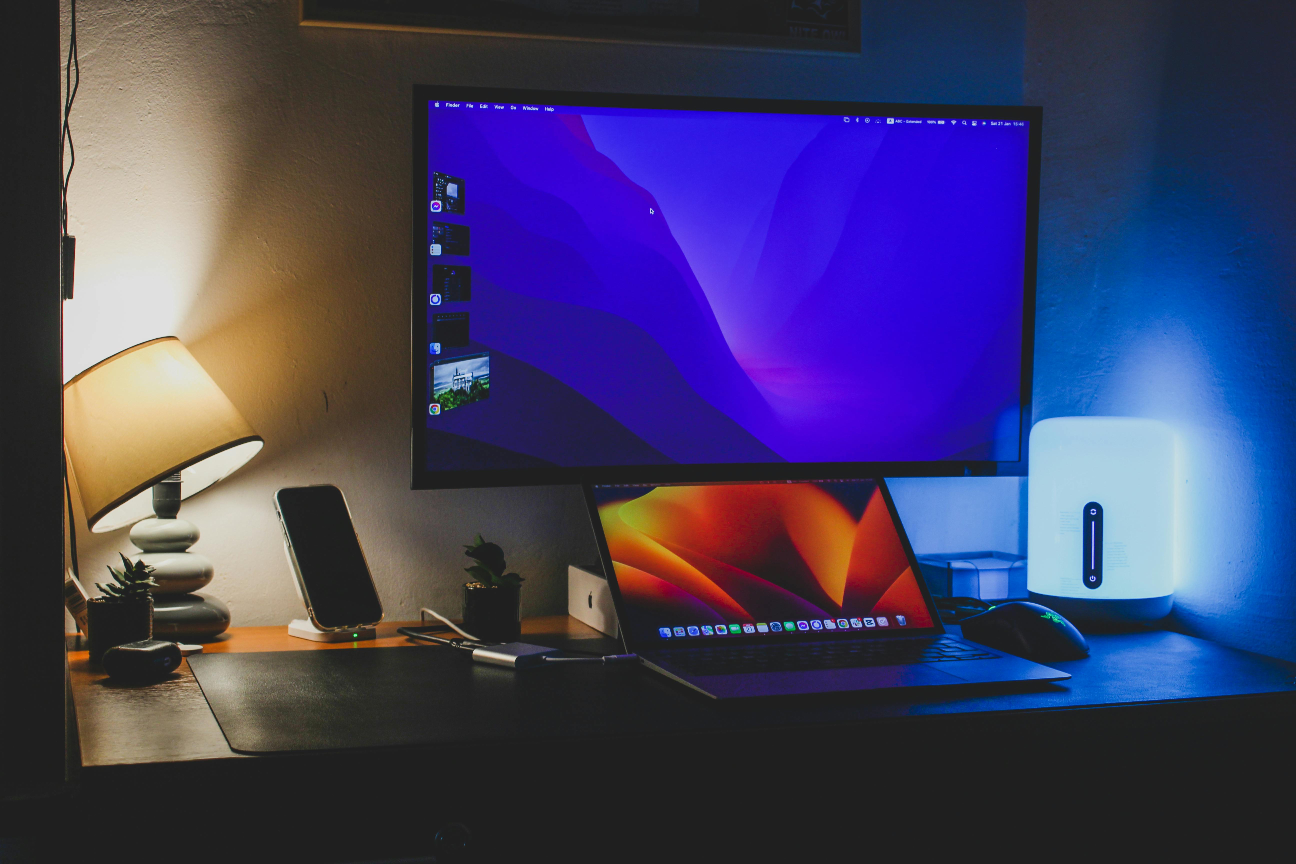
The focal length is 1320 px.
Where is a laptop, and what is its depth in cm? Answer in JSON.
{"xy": [779, 591], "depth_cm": 120.2}
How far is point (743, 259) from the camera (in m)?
1.277
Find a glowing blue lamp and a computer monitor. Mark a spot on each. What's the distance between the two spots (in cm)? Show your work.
Glowing blue lamp: at (1102, 518), depth ≈ 131.9 cm
Computer monitor: at (718, 289), depth ≈ 127.1 cm
Gap across the image ≈ 44.8 cm
Depth gap = 131.9 - 127.1 = 4.8 cm
Straight-line distance = √(gap across the image² + depth gap²) = √(44.8² + 4.8²) = 45.1 cm
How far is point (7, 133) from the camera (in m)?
0.855
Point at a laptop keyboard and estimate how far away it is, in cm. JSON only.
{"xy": [822, 654], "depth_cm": 112.4}
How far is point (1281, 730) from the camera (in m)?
1.035
